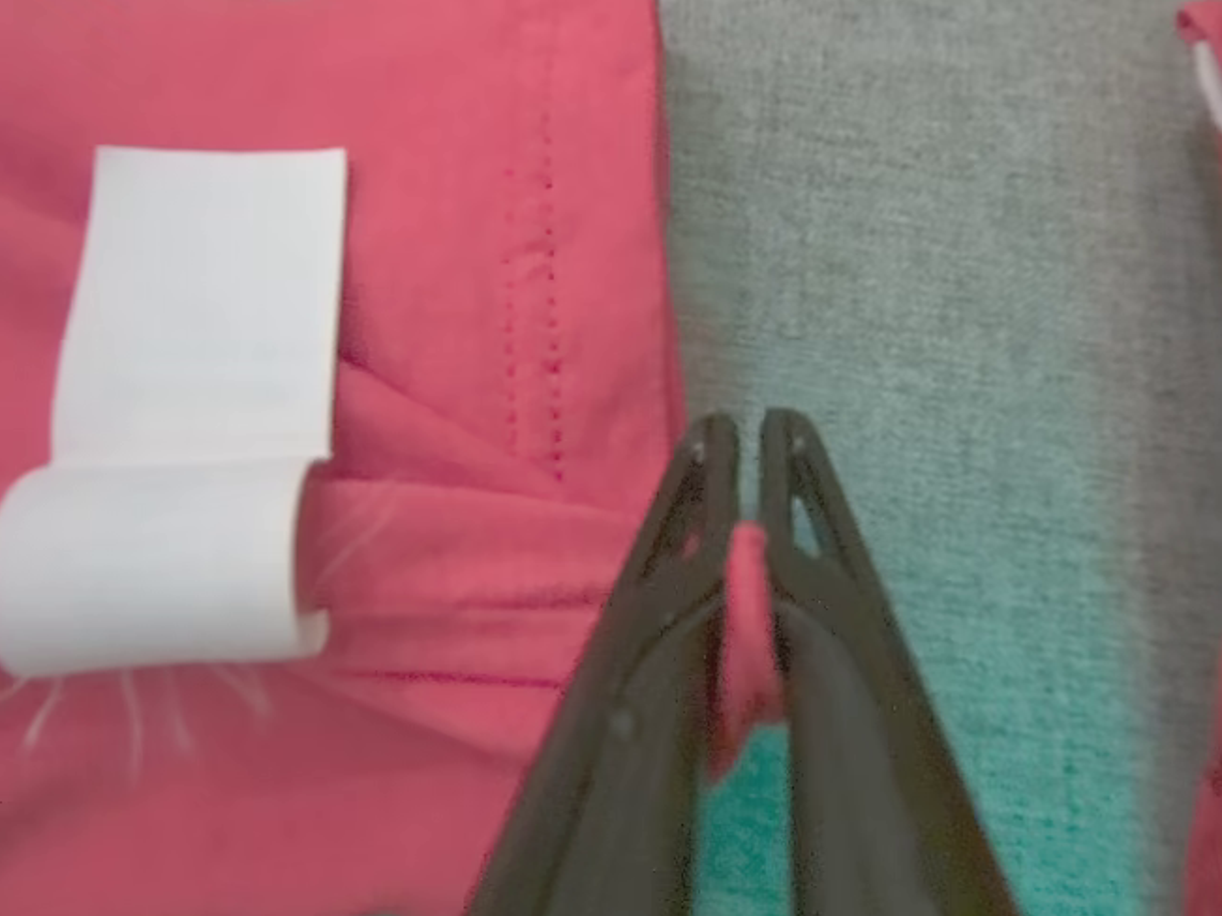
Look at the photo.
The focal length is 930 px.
Query: Is the width of the white label above 6 cm?
Result: no
